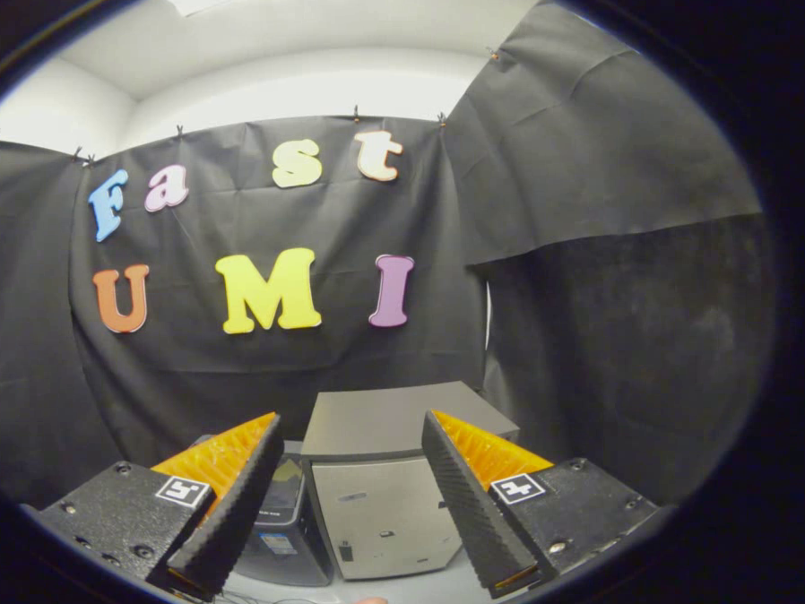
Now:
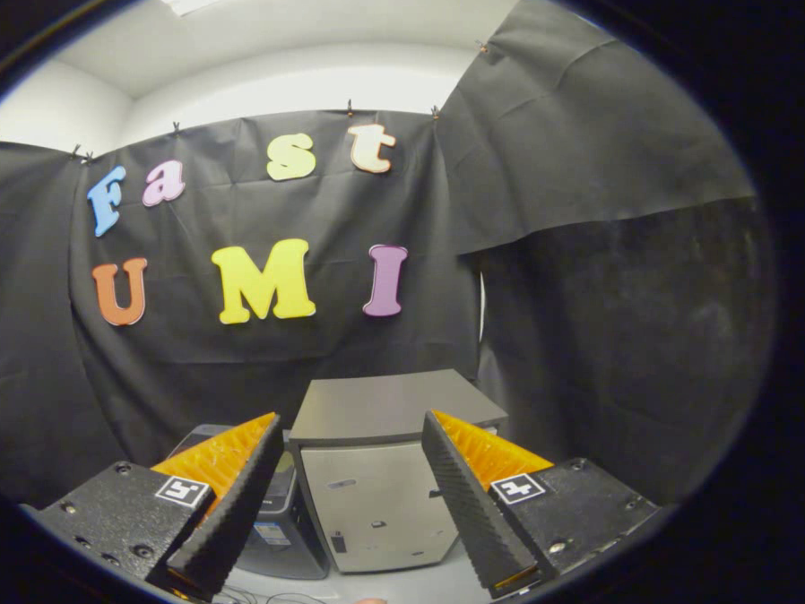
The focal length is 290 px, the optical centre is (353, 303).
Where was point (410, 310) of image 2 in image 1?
[416, 321]
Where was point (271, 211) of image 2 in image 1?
[276, 218]
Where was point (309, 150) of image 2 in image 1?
[316, 156]
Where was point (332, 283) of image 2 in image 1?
[337, 293]
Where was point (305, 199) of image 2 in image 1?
[310, 207]
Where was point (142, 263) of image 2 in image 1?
[144, 269]
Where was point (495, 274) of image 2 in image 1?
[502, 285]
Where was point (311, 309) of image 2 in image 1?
[316, 320]
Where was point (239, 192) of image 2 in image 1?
[244, 198]
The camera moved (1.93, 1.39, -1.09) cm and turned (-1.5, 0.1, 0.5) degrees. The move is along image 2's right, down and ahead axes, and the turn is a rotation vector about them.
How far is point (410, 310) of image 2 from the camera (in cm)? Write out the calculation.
Match in image 1: (416, 321)
Lens distortion: small
With the camera's turn undone = (416, 321) rotated by (1.5, -0.1, -0.5) degrees = (416, 313)
Parallax in x = 416 - 410 = 6 px, too small to triangulate
Depth by eye: about 102.7 cm
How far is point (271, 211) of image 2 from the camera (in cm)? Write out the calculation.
Match in image 1: (276, 218)
Lens distortion: too large to triangulate
Depth by eye: about 95.8 cm
